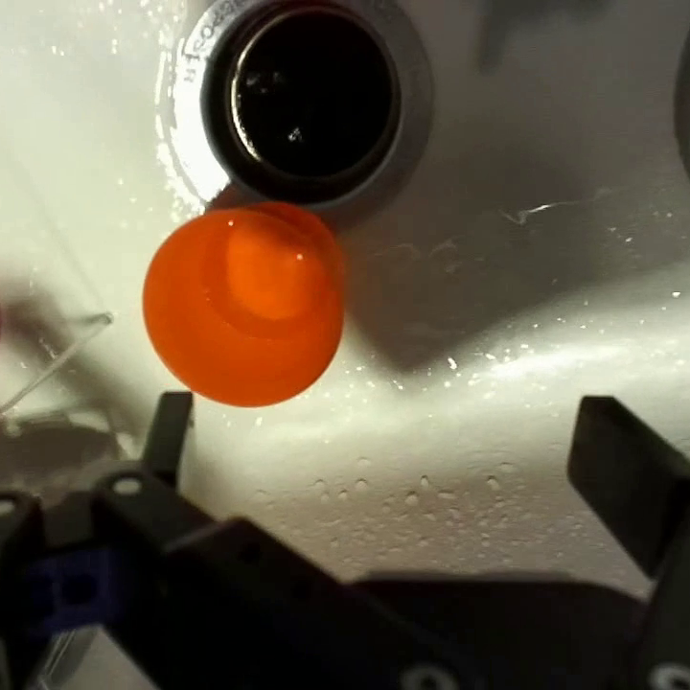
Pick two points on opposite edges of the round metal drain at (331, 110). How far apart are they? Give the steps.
Real span: about 11.5 cm
Endpoints: (172, 110), (431, 110)
Span in pixels = 431 - 172 = 259 px
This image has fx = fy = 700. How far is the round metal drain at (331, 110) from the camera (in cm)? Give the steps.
Depth = focal length * real span / span in pixels = 700 * 11.5 / 259 = 31.1 cm
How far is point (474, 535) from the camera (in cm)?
32.8
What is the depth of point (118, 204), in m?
0.34
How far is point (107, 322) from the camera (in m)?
0.37
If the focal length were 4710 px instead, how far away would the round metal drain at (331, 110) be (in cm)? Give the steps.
Depth = focal length * real span / span in pixels = 4710 * 11.5 / 259 = 209.1 cm
